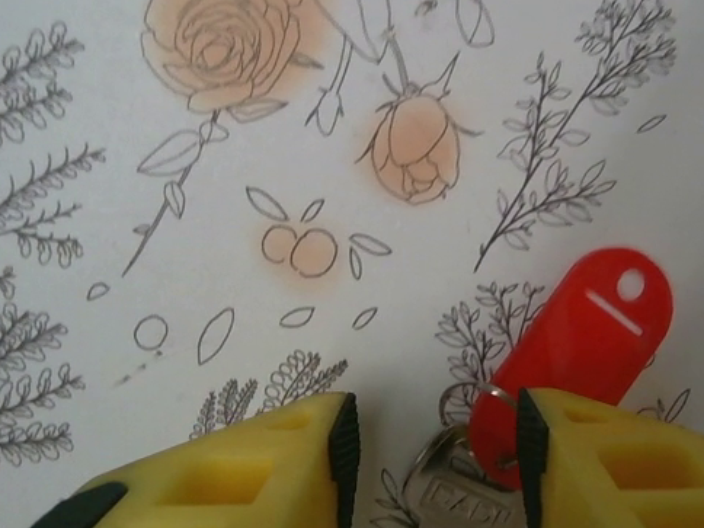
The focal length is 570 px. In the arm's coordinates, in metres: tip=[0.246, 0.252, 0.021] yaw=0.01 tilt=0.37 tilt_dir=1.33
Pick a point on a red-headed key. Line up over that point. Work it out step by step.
Red-headed key: pixel (598, 329)
Going straight down, the gripper lands at: (430, 389)
Error right in the picture ≈ 0.031 m
Error up in the picture ≈ 0.011 m
Picture right, in the arm's axes = (cos(yaw), sin(yaw)) = (cos(0.01), sin(0.01)) = (1.000, 0.010)
Picture up, in the arm's axes = (-sin(yaw), cos(yaw)) = (-0.010, 1.000)
Move = error right × picture right + error up × picture up = 0.031 × (1.000, 0.010) + 0.011 × (-0.010, 1.000) = (0.031, 0.011) m
New position = tip + move = (0.246, 0.252) + (0.031, 0.011) = (0.277, 0.263) m
Length of the move = √(0.031² + 0.011²) = 0.033 m
Lined up to begin with (within 0.02 m)? 0.033 ≥ 0.02, so no
